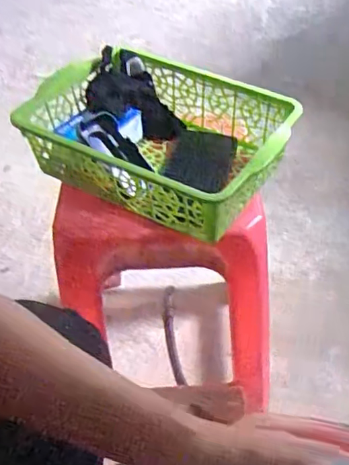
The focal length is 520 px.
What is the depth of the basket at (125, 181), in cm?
66.0
